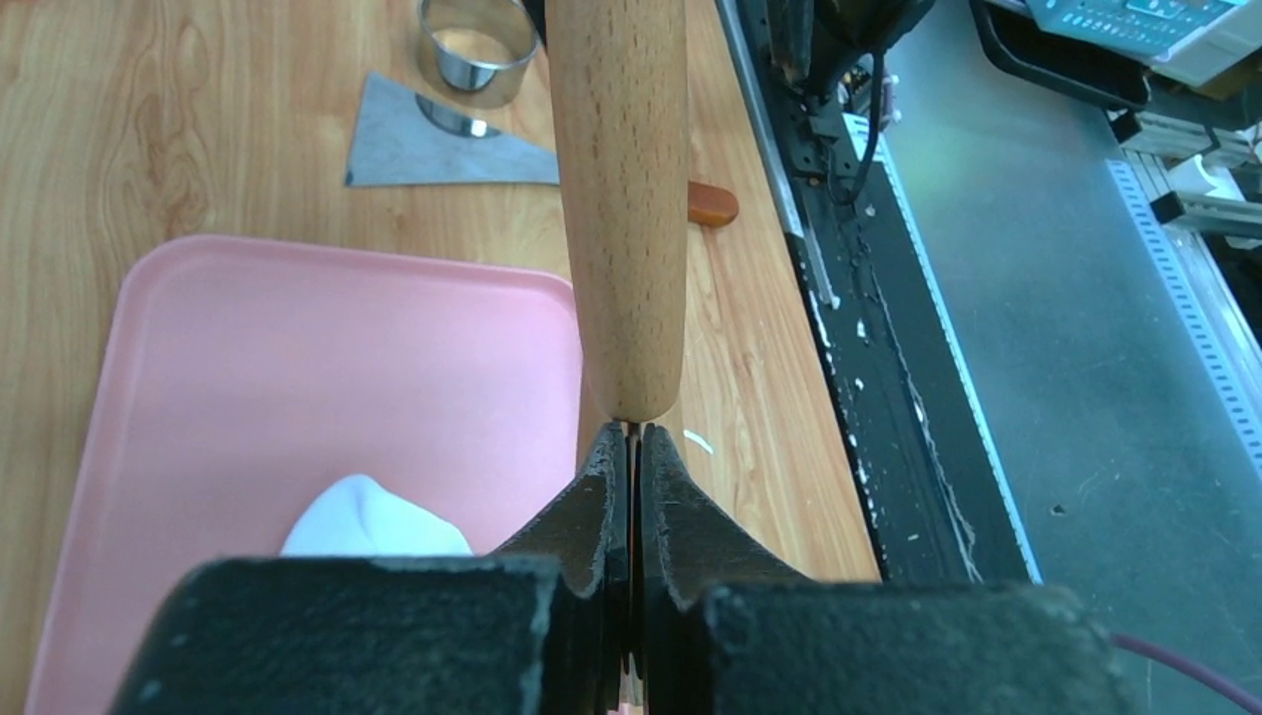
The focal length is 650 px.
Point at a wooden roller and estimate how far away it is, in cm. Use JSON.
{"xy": [615, 37], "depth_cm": 9.3}
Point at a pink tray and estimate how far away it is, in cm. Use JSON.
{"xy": [313, 364], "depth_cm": 30.8}
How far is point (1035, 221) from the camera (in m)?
0.600
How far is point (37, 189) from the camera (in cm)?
29.0
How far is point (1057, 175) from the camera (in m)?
0.648
